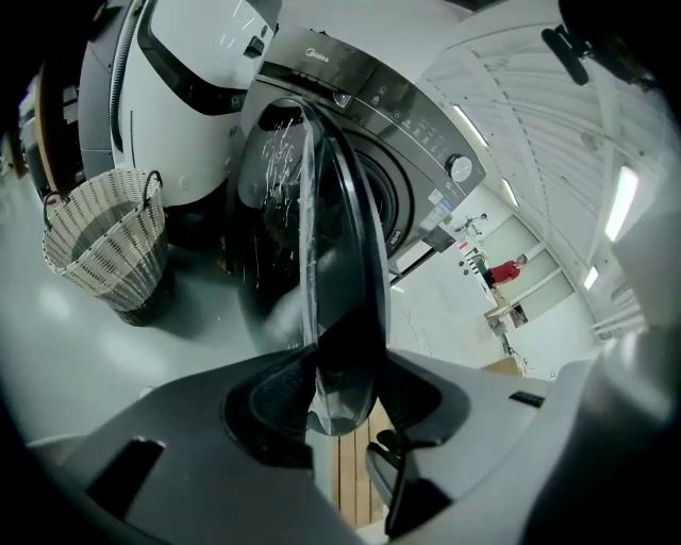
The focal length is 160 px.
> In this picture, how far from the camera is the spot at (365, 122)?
Roughly 9.8 in.
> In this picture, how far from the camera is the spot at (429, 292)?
Roughly 92.8 in.
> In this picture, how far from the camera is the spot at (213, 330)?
Roughly 20.1 in.
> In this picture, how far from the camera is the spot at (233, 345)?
Roughly 20.7 in.
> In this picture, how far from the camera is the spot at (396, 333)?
Roughly 58.8 in.
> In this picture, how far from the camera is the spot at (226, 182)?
Roughly 24.9 in.
